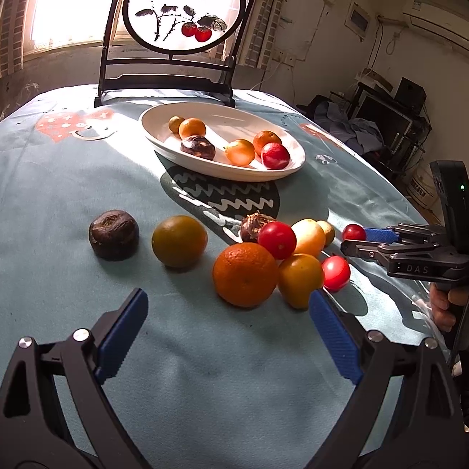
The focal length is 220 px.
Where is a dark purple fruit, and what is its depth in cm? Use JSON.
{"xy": [252, 223], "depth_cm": 19.5}
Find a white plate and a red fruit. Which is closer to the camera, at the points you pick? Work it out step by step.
White plate: at (226, 124), depth ≈ 39.5 cm
Red fruit: at (276, 236), depth ≈ 15.9 cm
Depths: 15.9 < 39.5
Answer: red fruit
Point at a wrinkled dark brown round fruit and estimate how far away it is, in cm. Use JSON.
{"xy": [114, 233], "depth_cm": 14.8}
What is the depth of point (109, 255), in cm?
14.9
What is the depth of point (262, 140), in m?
0.303
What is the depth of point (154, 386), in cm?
10.1
